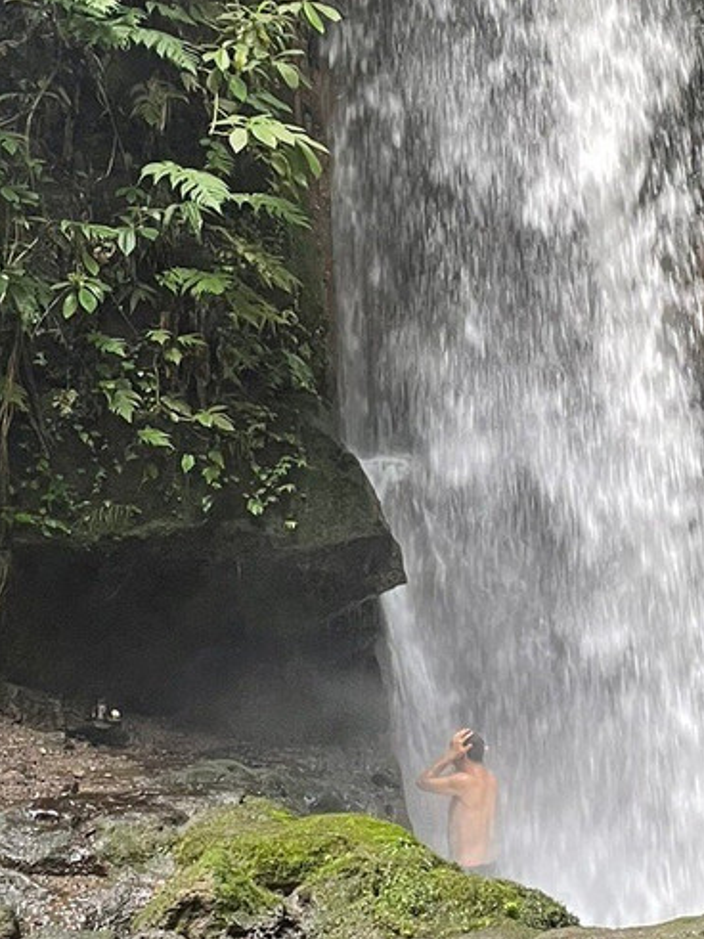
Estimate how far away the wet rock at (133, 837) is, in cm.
529.7
